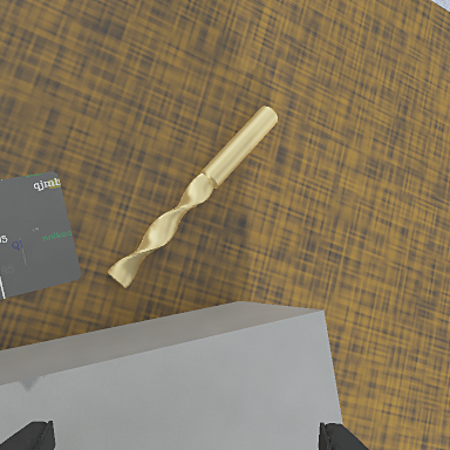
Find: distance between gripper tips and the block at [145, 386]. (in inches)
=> around 1.0 inches
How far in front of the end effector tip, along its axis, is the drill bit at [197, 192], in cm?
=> around 12.7 centimetres
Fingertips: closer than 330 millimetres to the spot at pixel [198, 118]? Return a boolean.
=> true
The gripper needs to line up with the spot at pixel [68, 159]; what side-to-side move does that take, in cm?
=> left 6.5 centimetres
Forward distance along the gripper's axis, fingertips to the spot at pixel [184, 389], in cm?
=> around 2.5 centimetres
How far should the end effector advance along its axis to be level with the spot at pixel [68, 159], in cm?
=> around 11.8 centimetres
